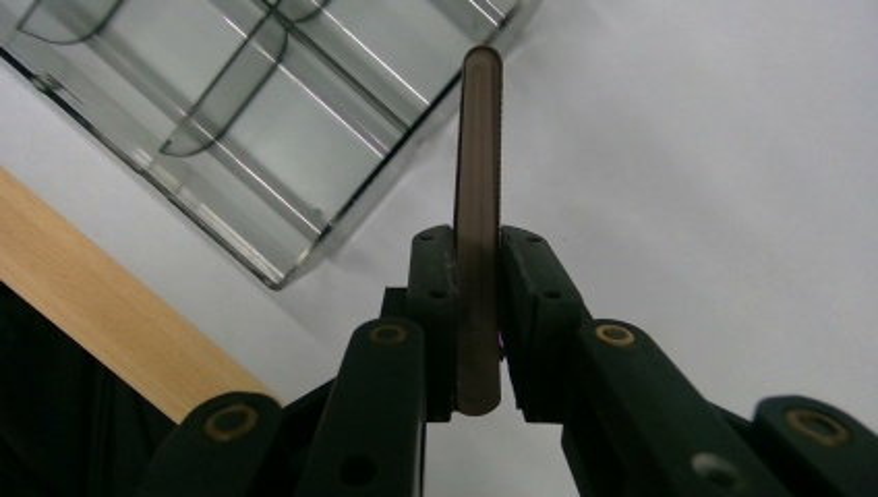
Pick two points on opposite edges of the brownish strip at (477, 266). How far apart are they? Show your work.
Real span ≈ 6.9 cm
Edge pixels: (476, 415), (479, 48)
Span in pixels = √((479 − 476)² + (415 − 48)²) = 367 px
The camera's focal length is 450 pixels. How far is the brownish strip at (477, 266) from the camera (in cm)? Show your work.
Depth = focal length × real span ÷ span in pixels = 450 × 6.9 ÷ 367 = 8.5 cm
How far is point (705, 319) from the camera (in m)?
0.173
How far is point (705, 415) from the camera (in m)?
0.054
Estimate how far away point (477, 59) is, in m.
0.084
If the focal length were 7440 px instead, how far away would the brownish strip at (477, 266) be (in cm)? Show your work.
Depth = focal length × real span ÷ span in pixels = 7440 × 6.9 ÷ 367 = 139.9 cm
